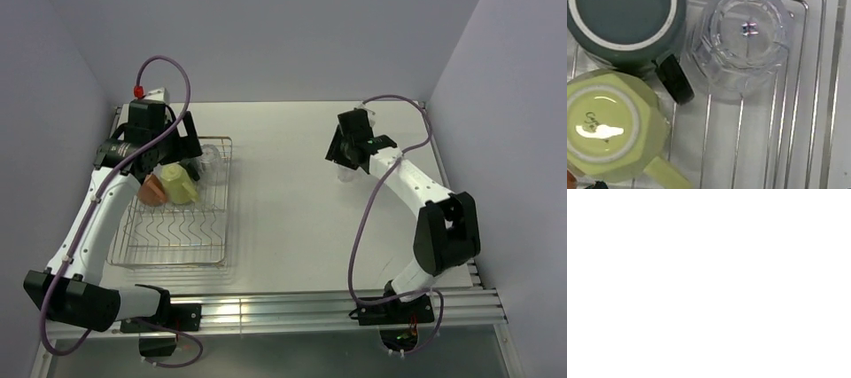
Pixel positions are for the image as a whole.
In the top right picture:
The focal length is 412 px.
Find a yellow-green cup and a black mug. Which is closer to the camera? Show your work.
Yellow-green cup: at (608, 126), depth ≈ 24.8 cm
Black mug: at (623, 2), depth ≈ 27.2 cm
Comparison: 24.8 < 27.2
Closer to the camera: yellow-green cup
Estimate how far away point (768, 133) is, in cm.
41.2
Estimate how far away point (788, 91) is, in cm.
41.5
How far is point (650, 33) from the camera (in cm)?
27.5
